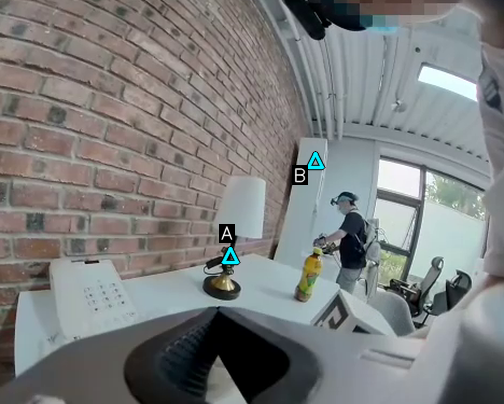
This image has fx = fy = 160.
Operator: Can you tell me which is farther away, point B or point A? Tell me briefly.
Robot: Point B is more distant.
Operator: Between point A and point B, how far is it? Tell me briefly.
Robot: My estimate is 1.483 meters.
